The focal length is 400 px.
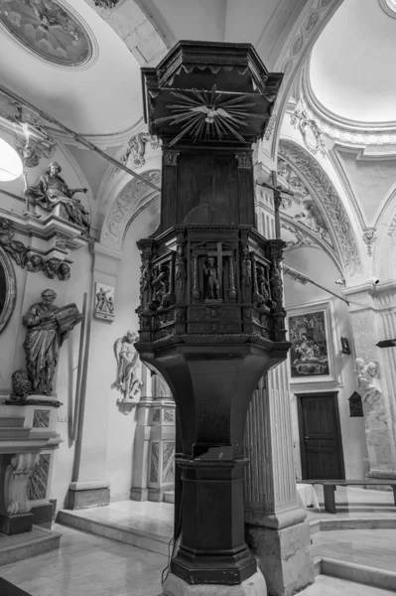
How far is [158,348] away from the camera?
8.80 ft

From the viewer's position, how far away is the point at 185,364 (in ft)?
8.59

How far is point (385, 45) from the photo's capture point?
23.6 ft

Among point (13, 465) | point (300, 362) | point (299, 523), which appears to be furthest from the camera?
point (300, 362)

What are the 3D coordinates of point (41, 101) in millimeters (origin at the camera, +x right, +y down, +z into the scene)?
(-2473, -3091, 6281)

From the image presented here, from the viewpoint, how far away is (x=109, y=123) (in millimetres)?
6648

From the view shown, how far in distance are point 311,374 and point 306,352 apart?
22.9 inches

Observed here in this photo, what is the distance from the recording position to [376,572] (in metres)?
2.95

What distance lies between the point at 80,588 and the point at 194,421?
1523 millimetres

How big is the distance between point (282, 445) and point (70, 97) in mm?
5947

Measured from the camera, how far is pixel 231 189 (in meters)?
3.31

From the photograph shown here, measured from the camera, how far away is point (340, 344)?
923 cm

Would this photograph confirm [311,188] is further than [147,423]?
Yes

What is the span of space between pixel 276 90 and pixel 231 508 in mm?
3067

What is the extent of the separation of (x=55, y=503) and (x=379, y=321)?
6.94 metres

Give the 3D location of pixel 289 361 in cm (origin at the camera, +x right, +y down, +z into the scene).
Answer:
(232, 160, 1013)

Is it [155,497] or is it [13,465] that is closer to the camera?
[13,465]

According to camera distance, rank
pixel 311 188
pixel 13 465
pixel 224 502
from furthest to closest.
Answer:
pixel 311 188
pixel 13 465
pixel 224 502

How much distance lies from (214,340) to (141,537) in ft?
8.75

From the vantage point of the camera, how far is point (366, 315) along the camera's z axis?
8.47 m

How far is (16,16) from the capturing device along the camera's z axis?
5.17 metres

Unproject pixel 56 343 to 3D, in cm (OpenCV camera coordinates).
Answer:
(-193, 62, 543)

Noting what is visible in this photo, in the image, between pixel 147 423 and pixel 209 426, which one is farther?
pixel 147 423
